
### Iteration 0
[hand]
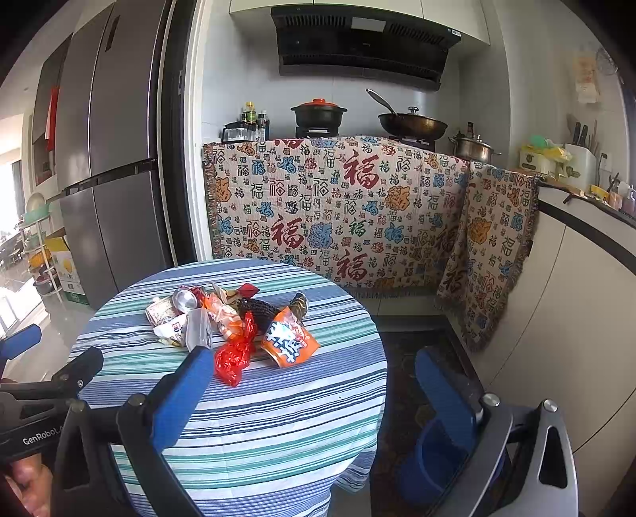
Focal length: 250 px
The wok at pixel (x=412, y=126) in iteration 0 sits 0.808 m from the camera.

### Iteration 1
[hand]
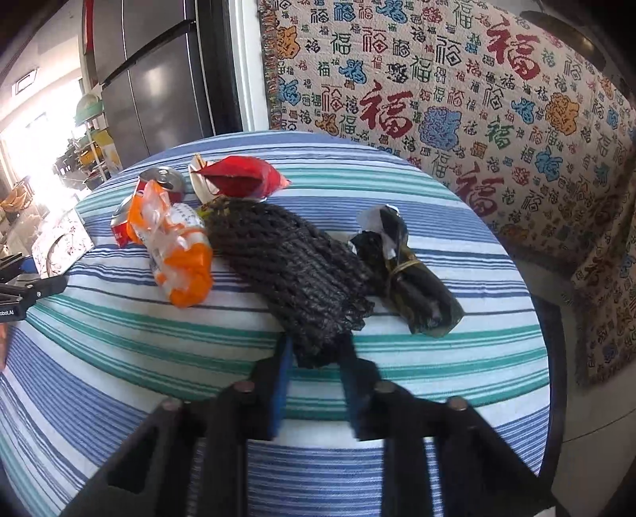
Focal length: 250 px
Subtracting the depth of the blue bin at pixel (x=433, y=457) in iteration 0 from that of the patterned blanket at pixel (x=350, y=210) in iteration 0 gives 0.308 m.
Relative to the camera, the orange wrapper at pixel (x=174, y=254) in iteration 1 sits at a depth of 0.134 m.
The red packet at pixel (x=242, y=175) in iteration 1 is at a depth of 0.137 m.
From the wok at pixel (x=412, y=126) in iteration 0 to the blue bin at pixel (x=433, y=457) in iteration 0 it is 1.177 m.
